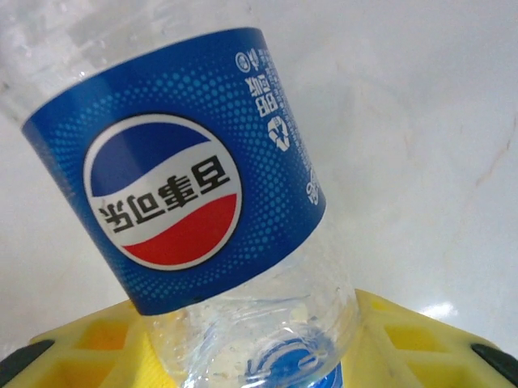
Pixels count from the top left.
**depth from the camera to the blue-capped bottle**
about 55 mm

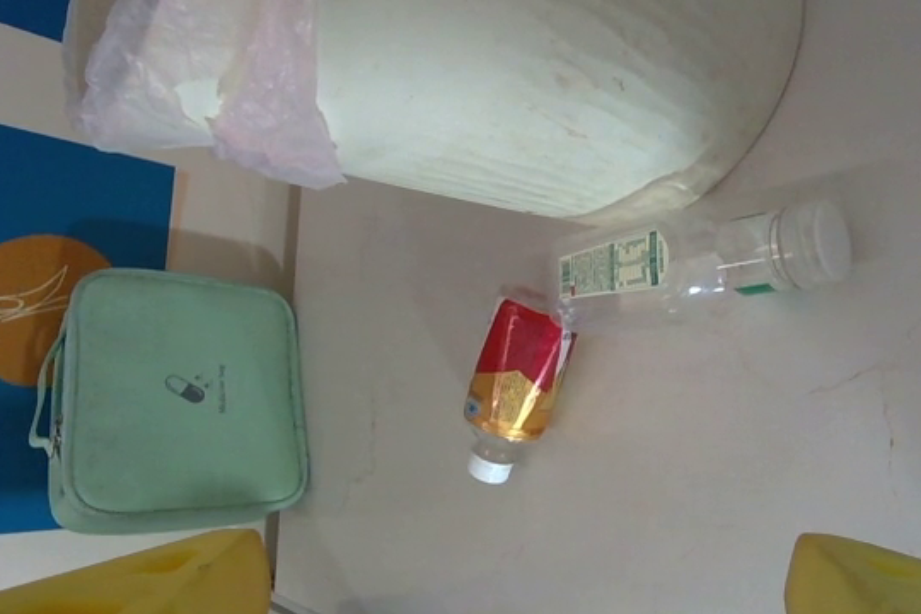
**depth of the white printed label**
about 360 mm

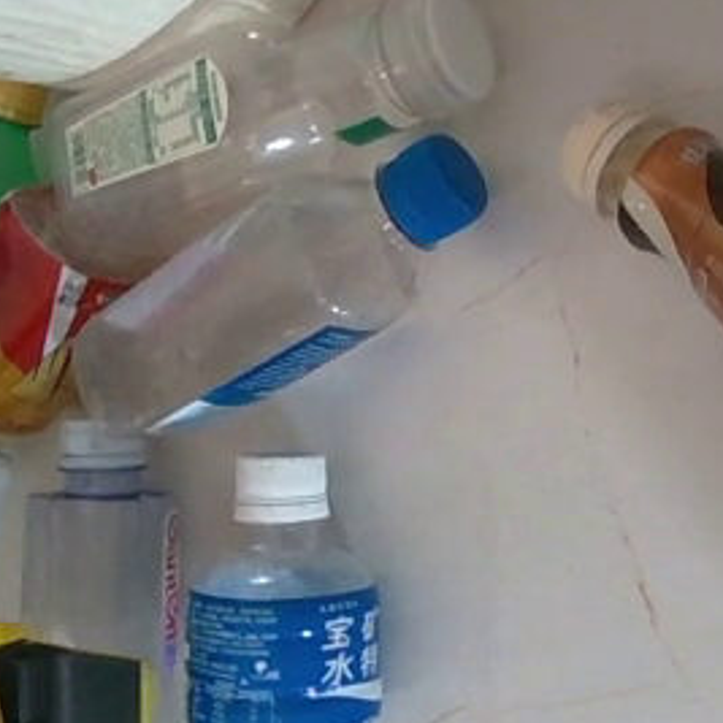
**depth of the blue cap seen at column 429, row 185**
about 318 mm

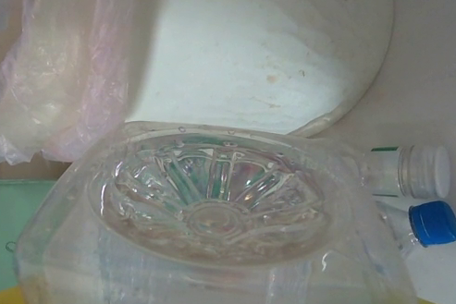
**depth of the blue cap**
about 254 mm

